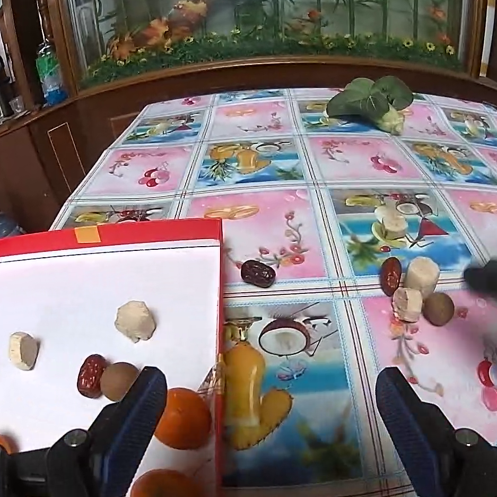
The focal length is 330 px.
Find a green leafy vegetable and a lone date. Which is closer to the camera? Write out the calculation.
Green leafy vegetable: pixel (373, 99), depth ≈ 43.0 cm
Lone date: pixel (258, 273), depth ≈ 23.9 cm
Comparison: 23.9 < 43.0
Closer to the camera: lone date
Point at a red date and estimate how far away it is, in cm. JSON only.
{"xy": [92, 374], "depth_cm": 16.9}
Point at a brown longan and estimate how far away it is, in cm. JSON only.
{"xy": [118, 380], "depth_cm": 16.6}
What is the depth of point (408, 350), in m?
0.202
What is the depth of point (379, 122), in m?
0.446
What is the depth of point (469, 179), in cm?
35.8
